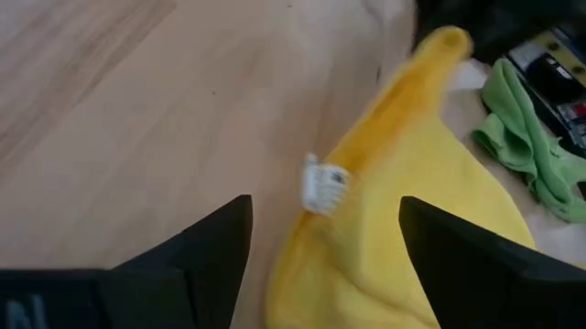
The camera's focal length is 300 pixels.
Of the white tag seen at column 322, row 185 and the spot at column 344, row 108, the one with the larger depth is the spot at column 344, row 108.
Of the spot at column 153, row 152 and the spot at column 557, row 171, the one with the larger depth is the spot at column 557, row 171.
Of the spot at column 331, row 181 and the spot at column 129, row 181, the one with the larger depth is the spot at column 331, row 181.
Of the spot at column 526, row 155 and the spot at column 47, row 199, the one with the larger depth is the spot at column 526, row 155.
A straight line from the white tag seen at column 322, row 185 to the spot at column 557, row 171 would be 13.5 inches long.
In the real scene, the spot at column 153, row 152 and the spot at column 129, row 181 are separated by 0.5 inches, point to point.
Measured point to point, the spot at column 526, row 155 and the spot at column 331, row 181 are 12.2 inches apart.
